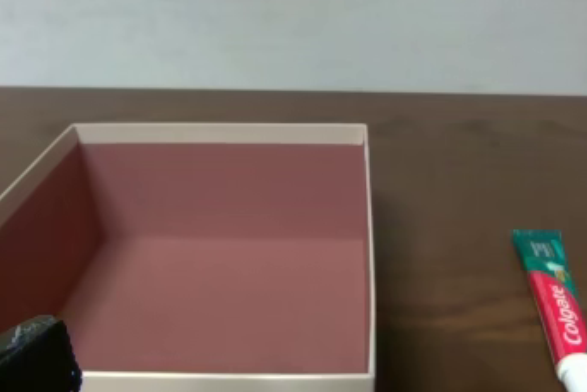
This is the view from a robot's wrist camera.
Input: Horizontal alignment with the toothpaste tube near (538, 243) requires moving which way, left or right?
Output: Easy: right.
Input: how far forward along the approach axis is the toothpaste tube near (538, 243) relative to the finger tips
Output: The toothpaste tube near (538, 243): 24.5 centimetres.
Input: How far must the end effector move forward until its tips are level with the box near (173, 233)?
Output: 26.8 centimetres more.
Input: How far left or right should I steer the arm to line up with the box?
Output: Around 11.4 centimetres to the left.
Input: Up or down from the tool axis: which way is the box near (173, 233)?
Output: To aim directly at the box near (173, 233), the end effector must shift, in its own frame, down.
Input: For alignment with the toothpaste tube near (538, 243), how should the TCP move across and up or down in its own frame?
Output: Go 13.7 centimetres to the right and 13.1 centimetres down.
